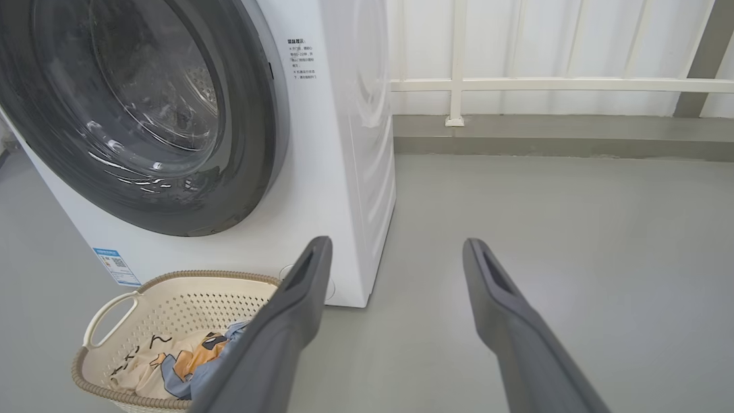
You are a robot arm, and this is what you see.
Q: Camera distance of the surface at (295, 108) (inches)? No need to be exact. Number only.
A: 17
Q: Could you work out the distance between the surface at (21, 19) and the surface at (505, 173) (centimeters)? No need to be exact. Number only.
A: 108
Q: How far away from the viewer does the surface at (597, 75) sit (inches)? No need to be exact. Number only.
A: 41
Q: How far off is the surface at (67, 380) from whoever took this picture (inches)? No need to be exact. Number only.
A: 23
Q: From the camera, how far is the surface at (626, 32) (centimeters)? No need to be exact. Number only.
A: 95
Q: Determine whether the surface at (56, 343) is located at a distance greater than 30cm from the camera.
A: yes
